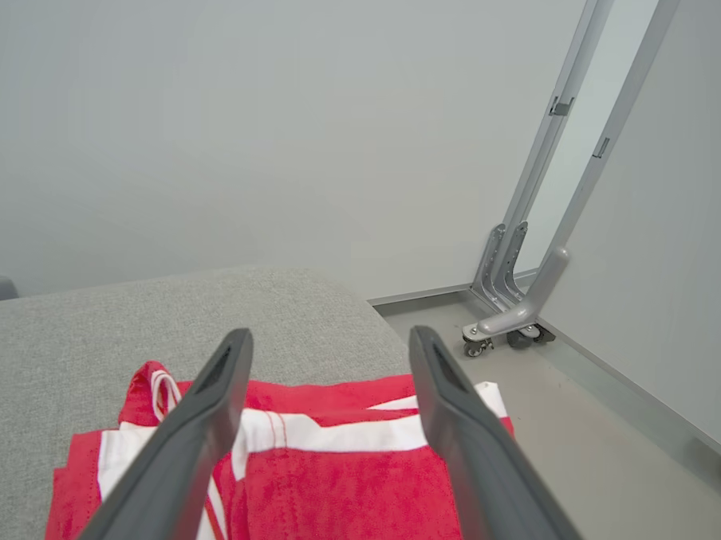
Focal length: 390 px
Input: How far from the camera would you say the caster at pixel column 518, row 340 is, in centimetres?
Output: 88.0 centimetres.
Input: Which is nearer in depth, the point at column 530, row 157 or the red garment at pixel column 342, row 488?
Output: The red garment at pixel column 342, row 488.
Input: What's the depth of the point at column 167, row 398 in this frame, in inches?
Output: 8.6 inches.
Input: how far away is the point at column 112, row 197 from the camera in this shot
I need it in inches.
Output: 20.4 inches.
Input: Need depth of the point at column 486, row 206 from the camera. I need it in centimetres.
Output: 83.8 centimetres.
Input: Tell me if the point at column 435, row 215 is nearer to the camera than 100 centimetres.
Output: Yes.
